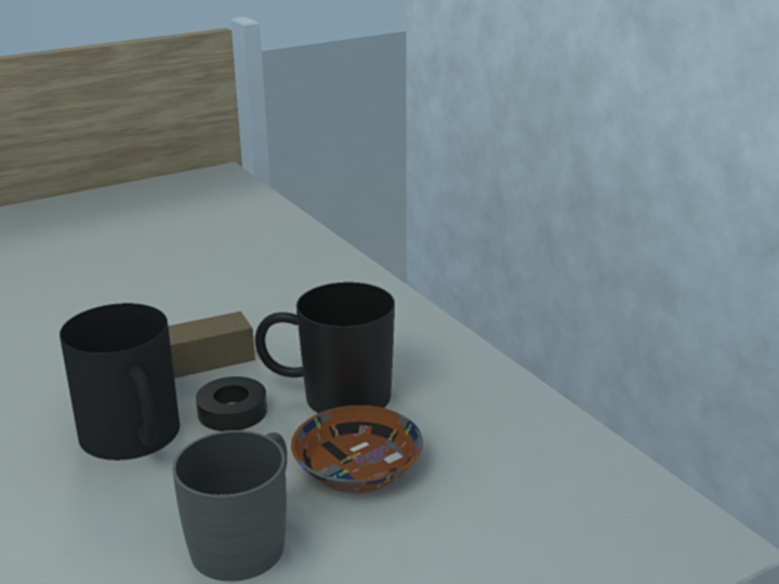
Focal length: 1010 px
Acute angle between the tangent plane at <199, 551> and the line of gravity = 6 deg
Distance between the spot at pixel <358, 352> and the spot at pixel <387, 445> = 3.3 inches
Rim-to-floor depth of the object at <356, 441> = 0.7 inches
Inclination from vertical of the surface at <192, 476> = 2 deg
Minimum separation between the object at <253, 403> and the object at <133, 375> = 0.7 inches
